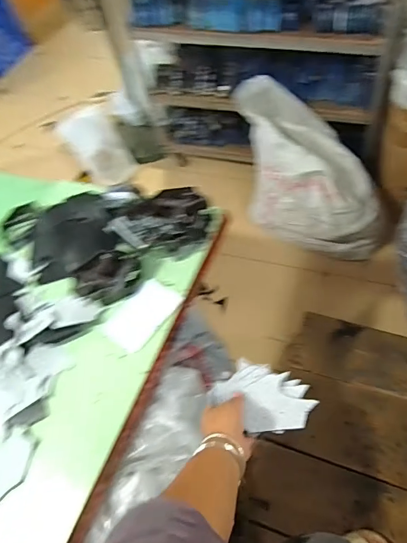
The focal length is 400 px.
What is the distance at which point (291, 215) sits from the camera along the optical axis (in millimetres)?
1664

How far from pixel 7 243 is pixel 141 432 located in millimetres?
624

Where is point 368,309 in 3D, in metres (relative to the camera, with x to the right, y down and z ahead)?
(0.705, 0.162, 1.633)

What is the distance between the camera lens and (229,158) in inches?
89.84

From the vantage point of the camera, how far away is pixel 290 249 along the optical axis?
6.265 ft

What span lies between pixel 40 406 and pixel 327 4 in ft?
5.021

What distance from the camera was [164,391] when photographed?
2.768 feet

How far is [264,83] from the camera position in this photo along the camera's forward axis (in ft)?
5.225

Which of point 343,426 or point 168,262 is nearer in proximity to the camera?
point 168,262

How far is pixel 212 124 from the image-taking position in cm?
217.9

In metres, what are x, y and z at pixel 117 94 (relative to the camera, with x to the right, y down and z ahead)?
(-0.506, -1.077, 2.665)

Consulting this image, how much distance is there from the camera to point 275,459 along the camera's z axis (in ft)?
4.018

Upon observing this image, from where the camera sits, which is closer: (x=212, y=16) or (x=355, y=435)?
(x=355, y=435)

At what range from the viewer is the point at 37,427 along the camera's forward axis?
0.832 m

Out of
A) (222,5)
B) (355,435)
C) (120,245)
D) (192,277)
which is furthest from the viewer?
(222,5)

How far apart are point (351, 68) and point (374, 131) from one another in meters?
0.258

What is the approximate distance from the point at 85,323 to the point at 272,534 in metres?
0.833

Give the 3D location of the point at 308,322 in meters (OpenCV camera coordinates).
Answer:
(0.397, 0.192, 1.465)

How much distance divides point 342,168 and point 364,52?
42.0cm

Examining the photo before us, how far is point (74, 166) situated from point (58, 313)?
6.428 feet

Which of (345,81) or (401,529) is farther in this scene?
(345,81)

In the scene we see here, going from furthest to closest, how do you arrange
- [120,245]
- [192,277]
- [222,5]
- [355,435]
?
[222,5] → [355,435] → [120,245] → [192,277]

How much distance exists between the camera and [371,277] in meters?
1.713
